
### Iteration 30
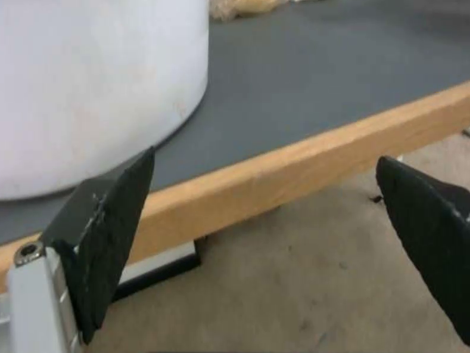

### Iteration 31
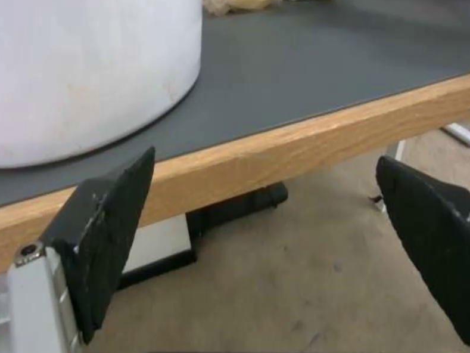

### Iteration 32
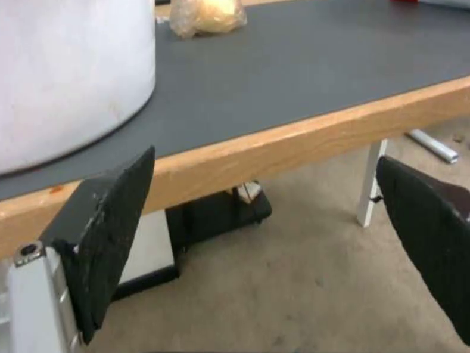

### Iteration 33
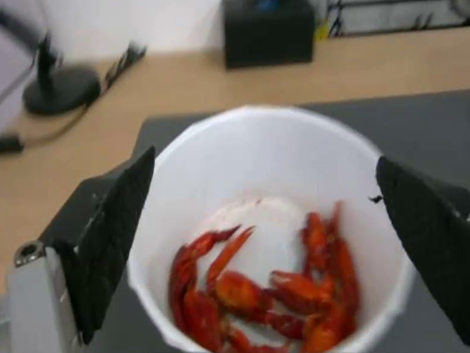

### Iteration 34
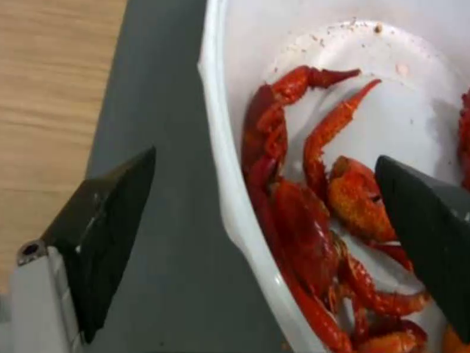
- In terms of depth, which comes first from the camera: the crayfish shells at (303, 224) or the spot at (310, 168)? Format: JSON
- {"answer": "crayfish shells at (303, 224)"}
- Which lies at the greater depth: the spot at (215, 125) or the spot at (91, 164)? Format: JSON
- {"answer": "spot at (91, 164)"}
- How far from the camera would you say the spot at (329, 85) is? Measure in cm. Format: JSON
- {"answer_cm": 20.1}
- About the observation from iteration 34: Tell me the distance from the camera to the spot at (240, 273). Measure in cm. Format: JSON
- {"answer_cm": 17.7}
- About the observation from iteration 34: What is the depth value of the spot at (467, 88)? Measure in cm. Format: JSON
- {"answer_cm": 19.8}
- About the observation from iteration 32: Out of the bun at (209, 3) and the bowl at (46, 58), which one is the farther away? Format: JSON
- {"answer": "bun"}
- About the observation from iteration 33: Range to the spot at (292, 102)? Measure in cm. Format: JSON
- {"answer_cm": 55.0}
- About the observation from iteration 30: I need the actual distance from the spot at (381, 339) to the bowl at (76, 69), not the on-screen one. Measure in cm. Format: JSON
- {"answer_cm": 97.9}
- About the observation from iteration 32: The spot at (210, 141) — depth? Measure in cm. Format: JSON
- {"answer_cm": 20.9}
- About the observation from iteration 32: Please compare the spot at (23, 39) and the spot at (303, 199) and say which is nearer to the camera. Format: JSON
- {"answer": "spot at (23, 39)"}
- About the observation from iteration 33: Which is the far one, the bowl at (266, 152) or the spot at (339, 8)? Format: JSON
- {"answer": "spot at (339, 8)"}
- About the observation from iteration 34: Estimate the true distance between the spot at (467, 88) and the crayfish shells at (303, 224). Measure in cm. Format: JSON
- {"answer_cm": 15.1}
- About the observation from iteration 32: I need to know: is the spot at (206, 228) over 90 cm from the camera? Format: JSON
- {"answer": true}
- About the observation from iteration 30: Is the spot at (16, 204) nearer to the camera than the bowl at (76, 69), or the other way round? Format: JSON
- {"answer": "bowl at (76, 69)"}
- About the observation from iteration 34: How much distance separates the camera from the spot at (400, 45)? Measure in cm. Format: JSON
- {"answer_cm": 20.3}
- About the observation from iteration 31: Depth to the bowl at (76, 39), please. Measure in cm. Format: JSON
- {"answer_cm": 14.0}
